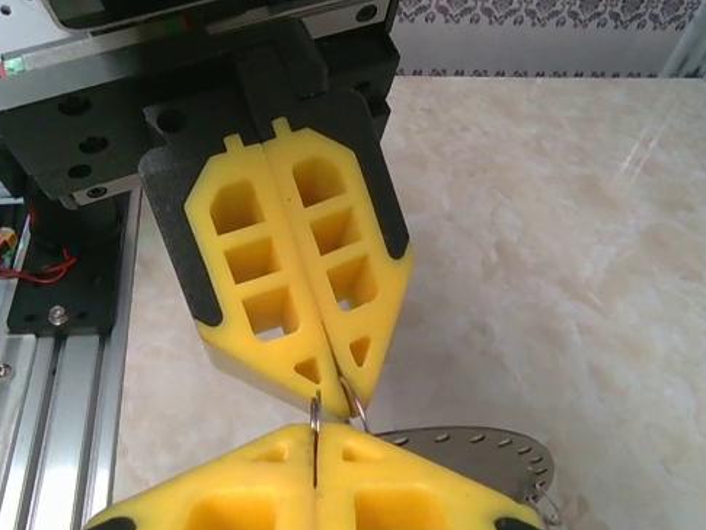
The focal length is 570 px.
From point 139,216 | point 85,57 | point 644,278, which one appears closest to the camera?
point 85,57

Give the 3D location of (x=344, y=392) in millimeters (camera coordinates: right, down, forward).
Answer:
(-2, 27, 124)

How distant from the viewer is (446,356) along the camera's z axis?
0.422 metres

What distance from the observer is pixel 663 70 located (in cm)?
83.7

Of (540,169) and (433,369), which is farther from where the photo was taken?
(540,169)

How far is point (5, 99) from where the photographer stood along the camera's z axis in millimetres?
109

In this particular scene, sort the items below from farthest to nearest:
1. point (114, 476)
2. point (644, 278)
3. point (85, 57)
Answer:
1. point (644, 278)
2. point (114, 476)
3. point (85, 57)

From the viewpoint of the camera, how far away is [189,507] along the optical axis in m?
0.069

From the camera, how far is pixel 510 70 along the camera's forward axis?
0.788m

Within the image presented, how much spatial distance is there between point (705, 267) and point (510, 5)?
39.6cm

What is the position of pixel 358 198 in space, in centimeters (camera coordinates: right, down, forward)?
(0.1, -1.5, 12.5)

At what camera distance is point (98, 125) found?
4.87 inches

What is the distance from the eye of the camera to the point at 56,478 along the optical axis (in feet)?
1.070

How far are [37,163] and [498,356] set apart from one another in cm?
36.3

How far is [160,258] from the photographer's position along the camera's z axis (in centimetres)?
44.3

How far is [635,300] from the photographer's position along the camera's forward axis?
1.594 ft

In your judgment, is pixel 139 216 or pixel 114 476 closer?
pixel 114 476

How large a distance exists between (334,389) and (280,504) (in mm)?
54

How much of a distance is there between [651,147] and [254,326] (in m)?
0.642

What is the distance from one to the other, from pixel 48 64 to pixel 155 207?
0.127 feet

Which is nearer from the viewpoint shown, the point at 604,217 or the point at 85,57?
the point at 85,57

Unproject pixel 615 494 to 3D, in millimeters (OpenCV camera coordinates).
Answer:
(162, 142, 372)

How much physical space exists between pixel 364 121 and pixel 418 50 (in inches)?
26.07
